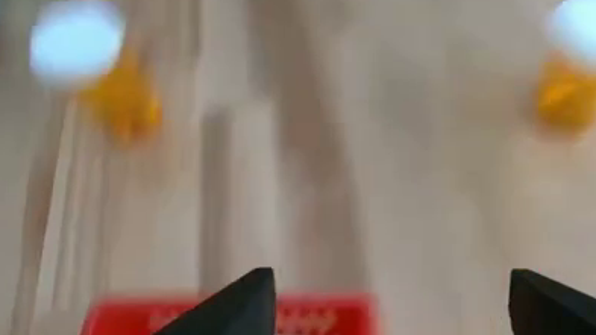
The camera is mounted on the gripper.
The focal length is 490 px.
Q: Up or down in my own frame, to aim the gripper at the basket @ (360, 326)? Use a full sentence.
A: For pointing at the basket @ (360, 326), the required vertical shift in gripper coordinates is down.
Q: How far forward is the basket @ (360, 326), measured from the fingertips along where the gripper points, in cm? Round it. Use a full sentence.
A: The basket @ (360, 326) lies ahead of the gripper tips, along the gripper axis, by 6 cm.
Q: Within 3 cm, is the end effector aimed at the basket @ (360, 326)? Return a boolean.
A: False
